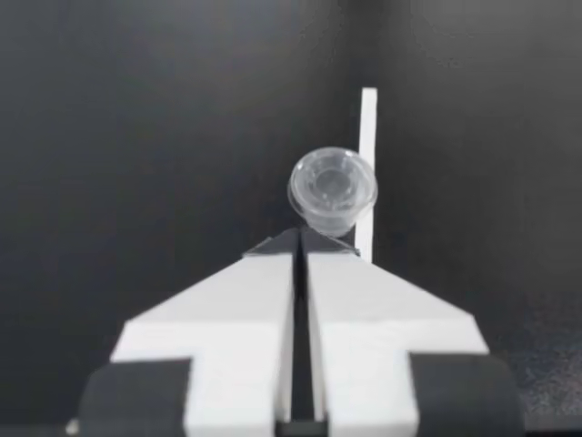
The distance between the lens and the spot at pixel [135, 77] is 381 millimeters.
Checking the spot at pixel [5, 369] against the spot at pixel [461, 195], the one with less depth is the spot at pixel [5, 369].
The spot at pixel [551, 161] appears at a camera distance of 344 millimeters.
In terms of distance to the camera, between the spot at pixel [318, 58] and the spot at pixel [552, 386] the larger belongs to the spot at pixel [318, 58].
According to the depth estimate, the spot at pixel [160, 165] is 341 millimeters from the camera.
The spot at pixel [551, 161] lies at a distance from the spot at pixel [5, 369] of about 314 millimeters.
